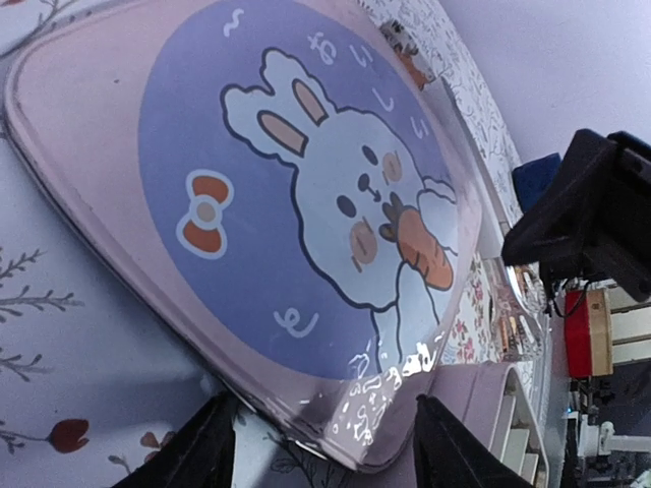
Between the spot at pixel x=152, y=72 and the spot at pixel x=472, y=39, the nearer to the camera turns out to be the spot at pixel x=152, y=72.
Comparing how far the spot at pixel x=615, y=143 and the spot at pixel x=152, y=327 are from the camera, the nearer is the spot at pixel x=152, y=327.
The z-distance from the camera to the spot at pixel x=320, y=399 is 0.097 m.
The distance from the camera to the spot at pixel x=411, y=41 is 0.253 m.
